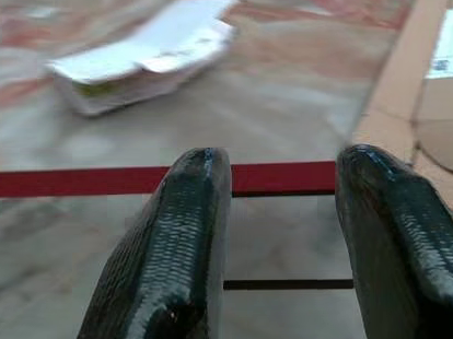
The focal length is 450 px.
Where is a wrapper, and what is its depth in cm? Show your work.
Position in the image: (144, 54)
Edges: (65, 98), (224, 22)
Apparent span = √((224 - 65)² + (98 - 22)²) = 176 px
Real span ≈ 10.8 cm
Depth = focal length · real span / apparent span = 450 · 10.8 / 176 = 27.6 cm
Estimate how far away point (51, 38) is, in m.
0.35
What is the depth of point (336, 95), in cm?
25.0
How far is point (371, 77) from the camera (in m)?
0.26
